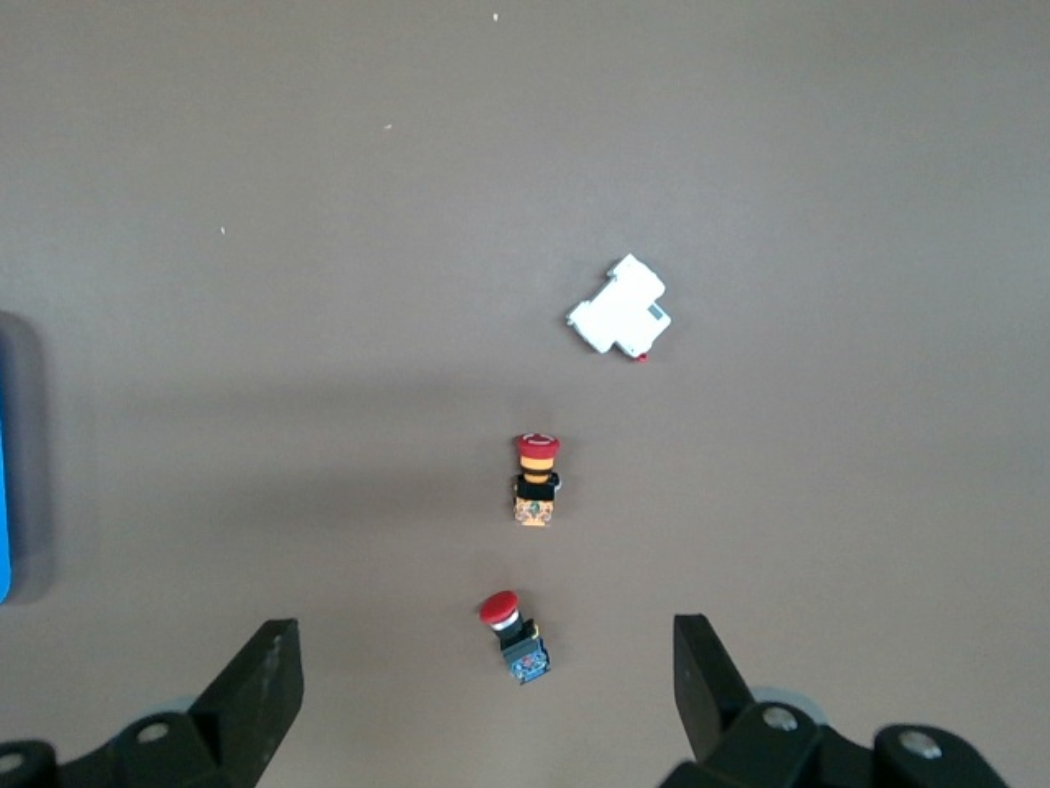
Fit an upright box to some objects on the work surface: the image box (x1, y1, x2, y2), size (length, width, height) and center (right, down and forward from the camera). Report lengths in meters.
- toy figurine: [479, 591, 550, 685]; [0.081, 0.038, 0.029]; [-0.008, 0.222, 0.586] m

